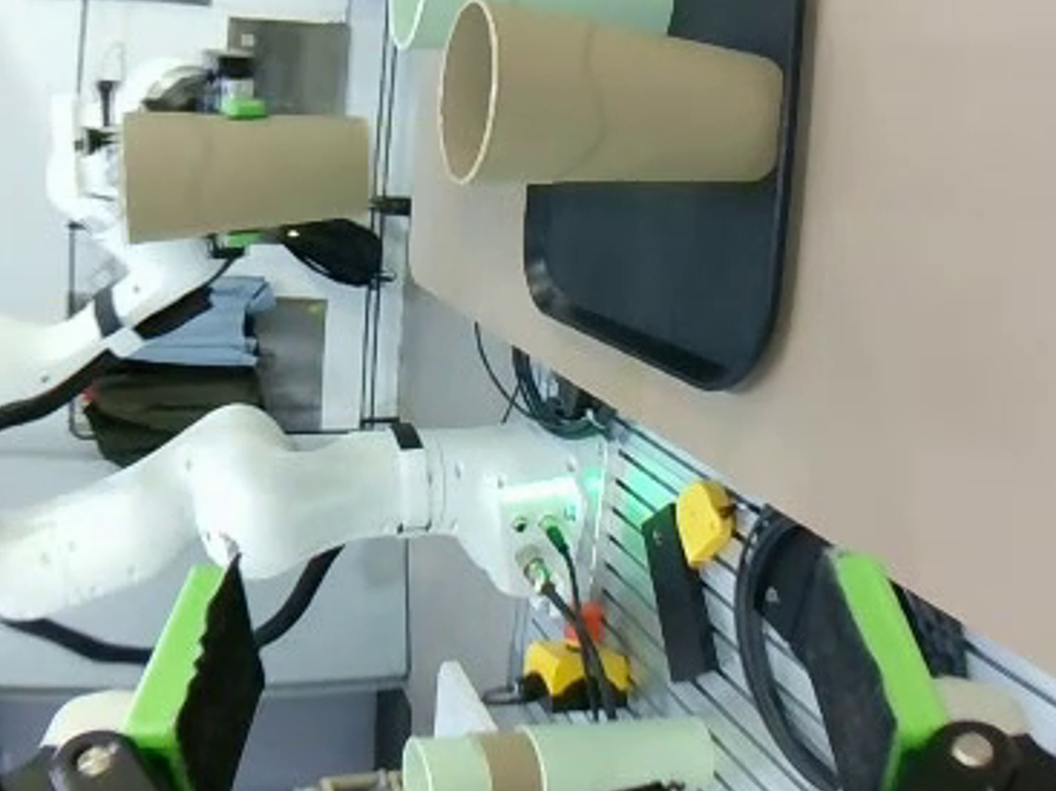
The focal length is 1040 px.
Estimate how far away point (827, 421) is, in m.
0.465
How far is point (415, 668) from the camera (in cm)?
438.1
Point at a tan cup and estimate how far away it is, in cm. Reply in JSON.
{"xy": [553, 99], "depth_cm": 44.0}
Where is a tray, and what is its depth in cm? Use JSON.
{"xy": [663, 271], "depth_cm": 61.8}
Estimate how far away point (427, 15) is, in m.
0.555
